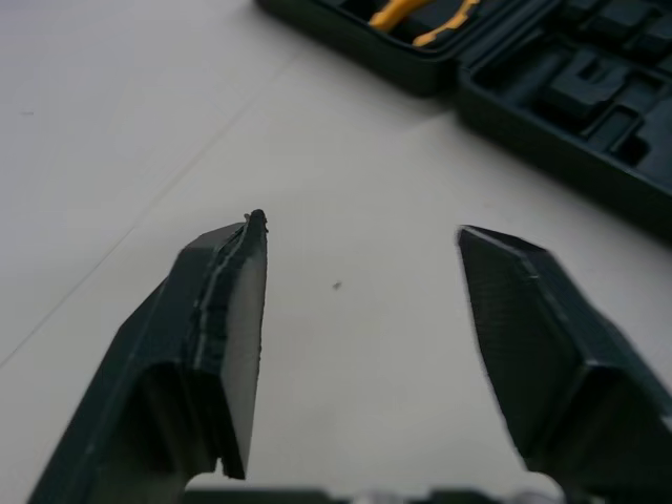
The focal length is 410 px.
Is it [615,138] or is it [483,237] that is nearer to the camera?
[483,237]

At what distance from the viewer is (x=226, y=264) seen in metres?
0.068

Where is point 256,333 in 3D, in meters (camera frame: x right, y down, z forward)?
(-0.015, 0.015, 0.078)

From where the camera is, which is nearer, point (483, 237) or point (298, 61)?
point (483, 237)

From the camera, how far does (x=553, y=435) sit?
6.4 cm

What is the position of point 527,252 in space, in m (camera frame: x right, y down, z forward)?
(0.034, 0.000, 0.072)

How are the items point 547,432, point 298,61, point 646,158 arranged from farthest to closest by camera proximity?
point 298,61 → point 646,158 → point 547,432

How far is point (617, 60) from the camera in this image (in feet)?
0.778

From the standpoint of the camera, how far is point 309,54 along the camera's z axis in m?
0.309

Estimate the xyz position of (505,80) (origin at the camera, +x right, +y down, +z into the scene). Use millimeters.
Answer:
(99, -101, 240)

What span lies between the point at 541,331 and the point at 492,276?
0.063 feet

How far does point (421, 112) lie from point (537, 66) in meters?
0.073

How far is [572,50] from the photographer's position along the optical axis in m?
0.246

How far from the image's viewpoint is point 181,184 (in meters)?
0.274

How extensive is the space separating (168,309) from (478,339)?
64mm

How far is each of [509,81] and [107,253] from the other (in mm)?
263

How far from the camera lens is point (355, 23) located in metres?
0.263

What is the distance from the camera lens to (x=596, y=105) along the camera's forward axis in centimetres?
22.4

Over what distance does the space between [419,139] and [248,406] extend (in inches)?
8.05

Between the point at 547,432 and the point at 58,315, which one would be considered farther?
the point at 58,315

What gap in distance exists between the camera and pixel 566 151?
20.5 centimetres

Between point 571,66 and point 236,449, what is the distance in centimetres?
26.6

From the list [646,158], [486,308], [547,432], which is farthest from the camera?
[646,158]
